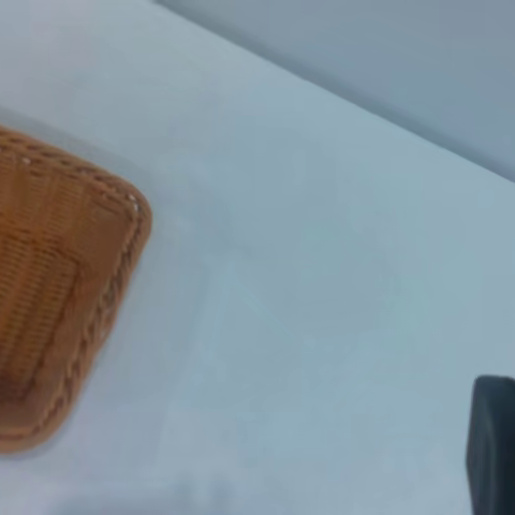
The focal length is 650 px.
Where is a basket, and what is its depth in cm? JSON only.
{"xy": [56, 230], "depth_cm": 51.0}
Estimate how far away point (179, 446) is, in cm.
51.4
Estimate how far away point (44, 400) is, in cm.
42.1
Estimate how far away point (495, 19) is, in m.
0.570
